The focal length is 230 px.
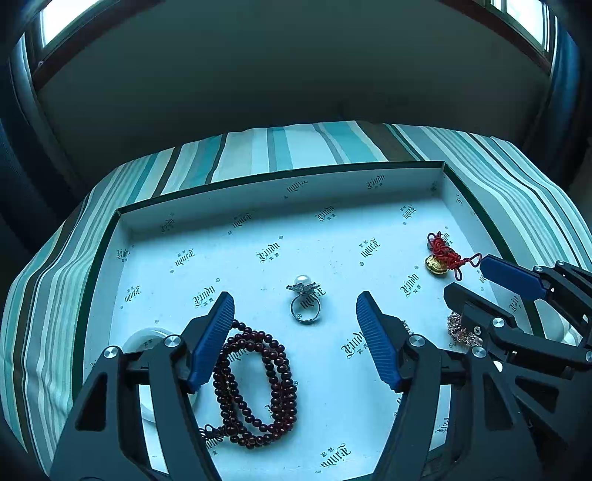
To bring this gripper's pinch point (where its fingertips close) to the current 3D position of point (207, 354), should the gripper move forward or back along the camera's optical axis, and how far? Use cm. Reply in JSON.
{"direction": "back", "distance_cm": 5.9}

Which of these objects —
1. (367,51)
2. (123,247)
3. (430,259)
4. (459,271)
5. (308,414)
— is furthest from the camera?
(367,51)

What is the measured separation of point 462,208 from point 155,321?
281mm

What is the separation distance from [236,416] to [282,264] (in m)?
0.111

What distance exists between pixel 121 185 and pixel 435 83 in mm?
830

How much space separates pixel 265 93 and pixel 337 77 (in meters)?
0.190

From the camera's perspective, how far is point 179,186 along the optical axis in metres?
0.258

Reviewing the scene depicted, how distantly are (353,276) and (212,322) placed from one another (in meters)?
0.106

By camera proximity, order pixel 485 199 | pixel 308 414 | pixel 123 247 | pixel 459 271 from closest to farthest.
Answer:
pixel 308 414, pixel 459 271, pixel 123 247, pixel 485 199

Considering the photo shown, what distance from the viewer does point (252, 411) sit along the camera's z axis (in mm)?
105

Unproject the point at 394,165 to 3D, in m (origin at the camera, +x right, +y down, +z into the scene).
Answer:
(0.090, -0.066, 0.184)

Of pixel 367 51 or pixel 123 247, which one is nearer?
pixel 123 247

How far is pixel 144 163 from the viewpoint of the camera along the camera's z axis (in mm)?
322

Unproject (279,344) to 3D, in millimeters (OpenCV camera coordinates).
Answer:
(-10, 63, 125)

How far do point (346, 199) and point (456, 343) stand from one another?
0.153 m

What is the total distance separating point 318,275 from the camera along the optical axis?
0.160m

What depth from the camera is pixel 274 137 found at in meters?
0.288

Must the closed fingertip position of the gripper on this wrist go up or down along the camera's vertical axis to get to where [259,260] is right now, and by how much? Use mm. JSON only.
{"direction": "up", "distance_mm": 19}

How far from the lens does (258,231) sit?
188 millimetres

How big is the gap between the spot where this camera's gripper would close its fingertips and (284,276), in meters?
0.033

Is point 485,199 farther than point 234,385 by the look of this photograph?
Yes

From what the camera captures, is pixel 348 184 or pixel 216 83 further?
pixel 216 83

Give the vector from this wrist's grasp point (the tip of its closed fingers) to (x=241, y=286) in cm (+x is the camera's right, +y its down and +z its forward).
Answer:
(-3.8, 0.0, 2.7)

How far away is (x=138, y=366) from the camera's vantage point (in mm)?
58

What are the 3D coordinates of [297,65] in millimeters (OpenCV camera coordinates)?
(6, -418, 431)

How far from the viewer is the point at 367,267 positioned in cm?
16.1

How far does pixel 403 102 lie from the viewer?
0.528 m
